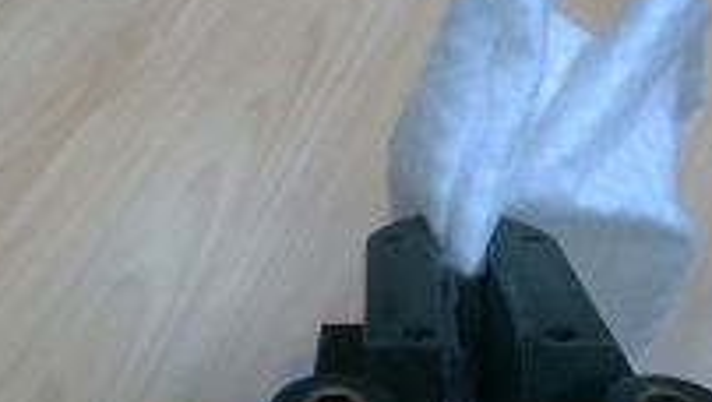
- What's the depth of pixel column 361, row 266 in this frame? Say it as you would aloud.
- Twenty-six centimetres.
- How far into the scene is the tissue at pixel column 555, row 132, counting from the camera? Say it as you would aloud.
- Thirteen centimetres.
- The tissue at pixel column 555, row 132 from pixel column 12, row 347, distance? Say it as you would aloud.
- Eighteen centimetres.
